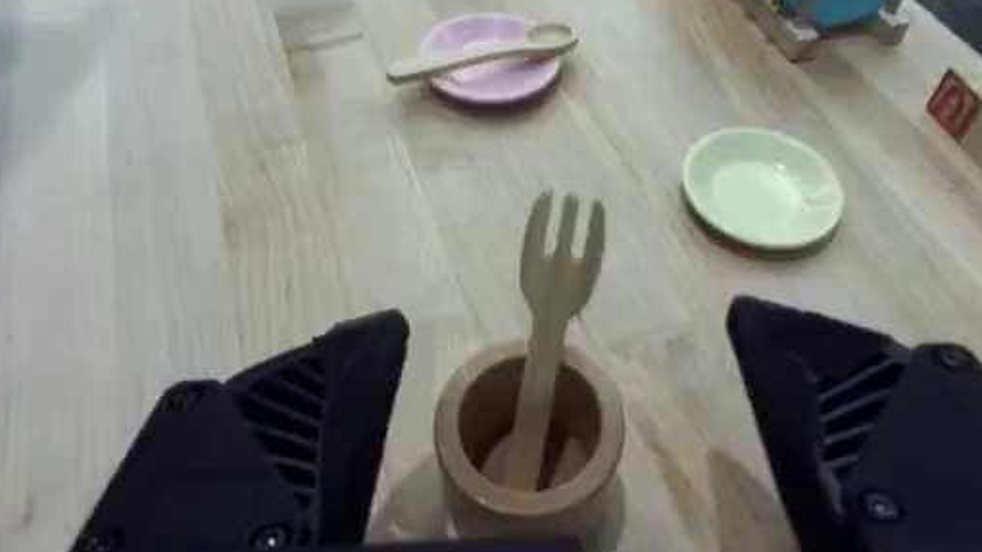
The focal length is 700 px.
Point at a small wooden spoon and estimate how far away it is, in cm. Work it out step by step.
Location: (548, 41)
Endpoints: (389, 68), (576, 34)
Apparent size = sqrt((576 - 389)**2 + (68 - 34)**2) = 190 px
Real size ~ 10.9 cm
Distance from the camera = focal length * real size / apparent size = 700 * 10.9 / 190 = 40.2 cm
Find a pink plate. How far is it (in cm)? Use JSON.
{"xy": [502, 81], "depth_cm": 39.1}
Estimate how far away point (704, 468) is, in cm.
26.8
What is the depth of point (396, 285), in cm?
31.0
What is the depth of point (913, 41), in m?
0.45
